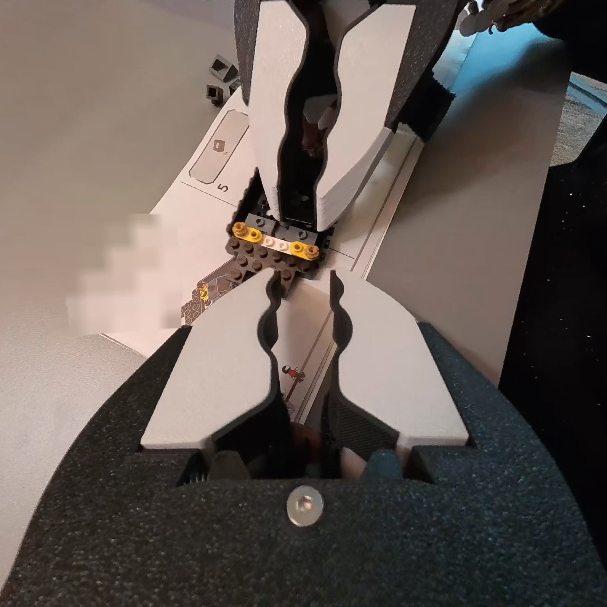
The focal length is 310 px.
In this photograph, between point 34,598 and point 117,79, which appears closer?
point 34,598

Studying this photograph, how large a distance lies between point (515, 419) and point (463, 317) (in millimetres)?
98

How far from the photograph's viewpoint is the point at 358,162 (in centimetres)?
13.1

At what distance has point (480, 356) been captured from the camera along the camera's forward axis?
15.0 cm

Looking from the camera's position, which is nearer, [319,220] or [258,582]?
[258,582]

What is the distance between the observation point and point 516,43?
0.747 feet

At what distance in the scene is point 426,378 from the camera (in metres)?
0.08

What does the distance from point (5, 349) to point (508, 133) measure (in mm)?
314

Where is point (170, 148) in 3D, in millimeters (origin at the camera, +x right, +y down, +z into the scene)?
(-85, -100, 193)

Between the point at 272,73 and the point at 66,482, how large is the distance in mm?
158

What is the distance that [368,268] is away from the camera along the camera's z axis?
0.543 ft

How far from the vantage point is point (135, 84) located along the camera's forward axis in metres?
0.21

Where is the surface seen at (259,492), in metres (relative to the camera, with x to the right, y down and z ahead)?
(-0.007, 0.032, 0.053)

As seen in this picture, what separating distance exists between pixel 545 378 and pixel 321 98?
181mm

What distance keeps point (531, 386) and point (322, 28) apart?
0.20 meters

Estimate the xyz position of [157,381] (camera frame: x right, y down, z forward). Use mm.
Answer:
(-36, 19, 78)

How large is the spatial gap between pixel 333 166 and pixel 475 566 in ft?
0.44

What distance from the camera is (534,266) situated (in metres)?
0.17

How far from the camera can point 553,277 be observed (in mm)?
167

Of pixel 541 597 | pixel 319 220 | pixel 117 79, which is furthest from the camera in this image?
pixel 117 79

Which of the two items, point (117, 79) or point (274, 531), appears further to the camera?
point (117, 79)

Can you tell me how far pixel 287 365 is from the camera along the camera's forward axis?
0.15 meters

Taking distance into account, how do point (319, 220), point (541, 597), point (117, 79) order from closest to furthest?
point (541, 597) < point (319, 220) < point (117, 79)
